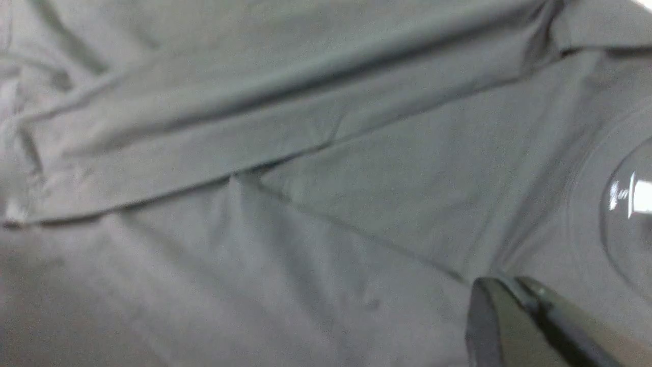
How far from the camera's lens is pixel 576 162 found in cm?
33.6

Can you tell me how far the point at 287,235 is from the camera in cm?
37.6

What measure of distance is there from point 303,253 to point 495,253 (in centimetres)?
14.8

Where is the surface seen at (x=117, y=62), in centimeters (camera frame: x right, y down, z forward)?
(-20.1, -12.0, 42.9)

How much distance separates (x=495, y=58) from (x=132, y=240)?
1.100 feet

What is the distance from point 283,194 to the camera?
0.38 metres

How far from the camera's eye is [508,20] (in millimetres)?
361

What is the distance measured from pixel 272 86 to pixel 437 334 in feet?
0.79

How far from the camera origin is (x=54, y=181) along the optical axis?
16.68 inches

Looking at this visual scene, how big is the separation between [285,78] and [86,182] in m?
0.20

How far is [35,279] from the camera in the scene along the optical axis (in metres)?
0.41

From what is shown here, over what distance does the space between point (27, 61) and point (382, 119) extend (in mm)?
348

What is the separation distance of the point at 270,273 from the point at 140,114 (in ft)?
0.61

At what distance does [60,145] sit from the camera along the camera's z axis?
428 millimetres

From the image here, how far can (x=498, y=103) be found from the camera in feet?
1.17

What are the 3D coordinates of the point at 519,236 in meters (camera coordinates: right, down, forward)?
(0.136, 0.033, 0.342)

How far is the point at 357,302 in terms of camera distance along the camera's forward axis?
35.9cm

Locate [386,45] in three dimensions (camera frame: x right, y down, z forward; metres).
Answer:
(0.041, -0.120, 0.379)
